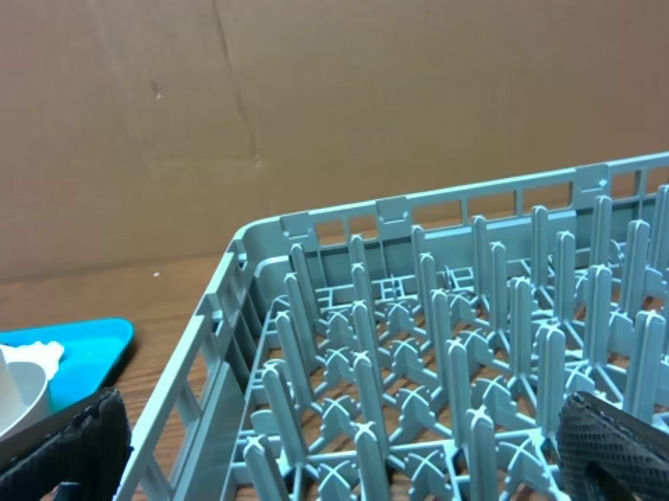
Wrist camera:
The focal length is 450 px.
(1) Quick one: the point at (538, 475) or the point at (378, 139), which is farther out from the camera?
A. the point at (378, 139) B. the point at (538, 475)
Solution: A
(2) In terms of distance to the camera, which is greater: the point at (343, 363) or the point at (216, 41)?
A. the point at (343, 363) B. the point at (216, 41)
Solution: B
(3) How far off is the point at (305, 426) from whoever took this picture?
A. 47.2cm B. 33.1cm
Solution: B
(4) Distance from camera to the point at (406, 418): does it exceed 70cm?
A. Yes B. No
Solution: B
(5) How far does the point at (124, 107) lie from the point of view of this shot?
A. 28.9cm B. 58.0cm
Solution: B
